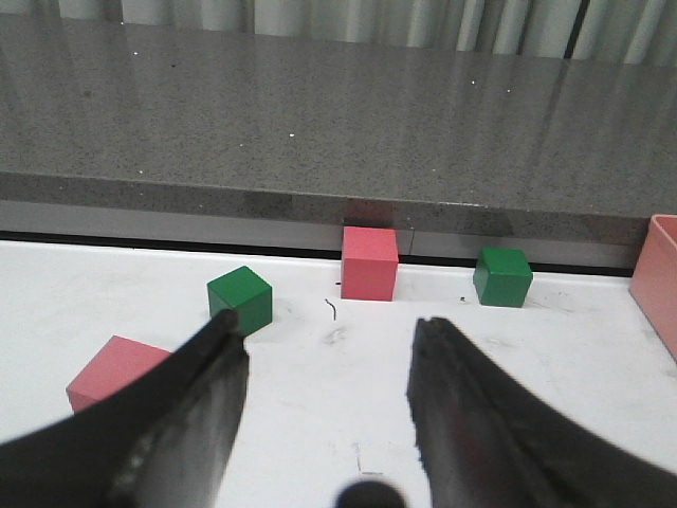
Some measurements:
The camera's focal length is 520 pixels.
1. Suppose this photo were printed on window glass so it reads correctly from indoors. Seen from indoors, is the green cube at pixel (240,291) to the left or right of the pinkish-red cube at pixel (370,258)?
left
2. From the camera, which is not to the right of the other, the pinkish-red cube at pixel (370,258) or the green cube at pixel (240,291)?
the green cube
